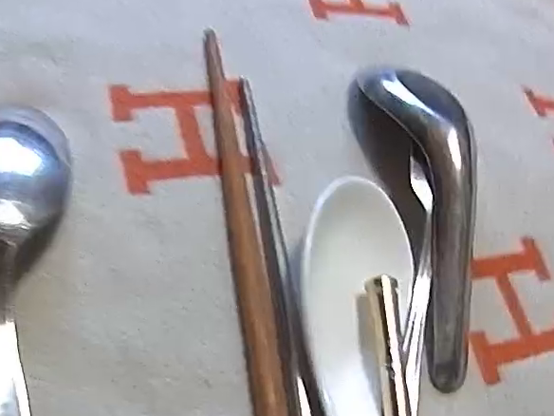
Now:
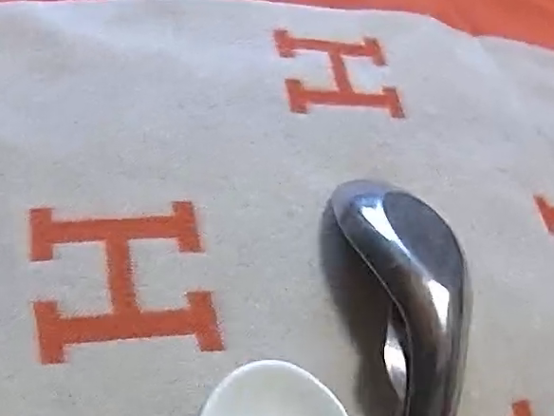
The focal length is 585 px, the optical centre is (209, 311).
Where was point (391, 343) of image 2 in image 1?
[416, 177]
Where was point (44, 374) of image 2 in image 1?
[133, 203]
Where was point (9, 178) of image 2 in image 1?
[87, 63]
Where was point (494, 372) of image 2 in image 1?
[502, 213]
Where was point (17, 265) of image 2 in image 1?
[103, 125]
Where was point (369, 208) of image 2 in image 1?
[388, 81]
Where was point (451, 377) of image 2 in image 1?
[469, 207]
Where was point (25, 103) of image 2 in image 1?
[92, 10]
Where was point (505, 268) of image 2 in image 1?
[502, 139]
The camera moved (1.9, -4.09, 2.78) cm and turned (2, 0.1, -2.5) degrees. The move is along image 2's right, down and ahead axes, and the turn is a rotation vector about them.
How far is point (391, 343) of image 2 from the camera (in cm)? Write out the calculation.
Same point in image 1: (416, 177)
Lens distortion: too large to triangulate
Estimated depth ≈ 13.8 cm
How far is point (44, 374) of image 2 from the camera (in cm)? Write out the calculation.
Same point in image 1: (133, 203)
Lens distortion: too large to triangulate
Estimated depth ≈ 13.6 cm
